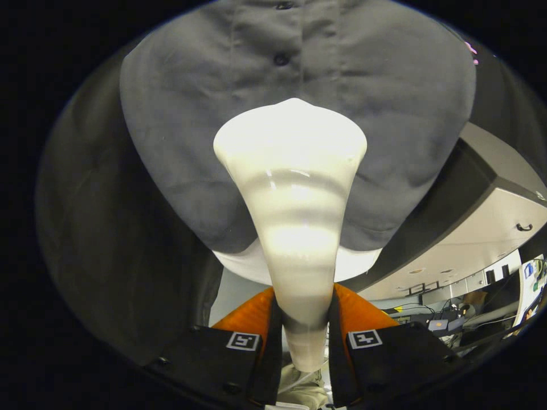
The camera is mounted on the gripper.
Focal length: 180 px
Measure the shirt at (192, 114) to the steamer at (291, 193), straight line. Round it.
18 centimeters
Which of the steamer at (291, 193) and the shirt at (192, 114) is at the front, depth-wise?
The steamer
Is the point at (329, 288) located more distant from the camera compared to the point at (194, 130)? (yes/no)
No
